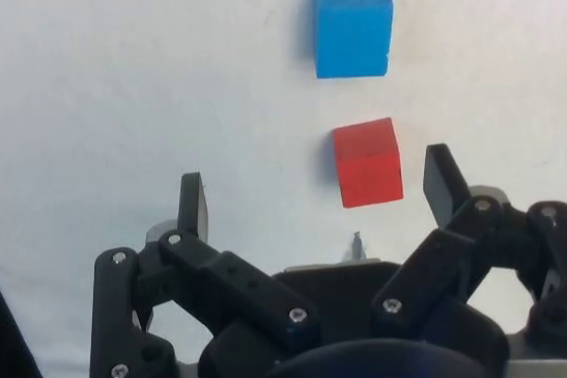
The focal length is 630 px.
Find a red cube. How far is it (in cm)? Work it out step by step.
Location: (367, 160)
Edge pixels: (358, 124), (374, 203)
Size in pixels = sqrt((374 - 358)^2 + (203 - 124)^2) = 81 px
Real size: about 6.7 cm
Depth = focal length * real size / size in pixels = 630 * 6.7 / 81 = 52.1 cm
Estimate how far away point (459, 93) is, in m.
0.504
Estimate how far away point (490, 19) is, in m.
0.463
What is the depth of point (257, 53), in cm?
48.9
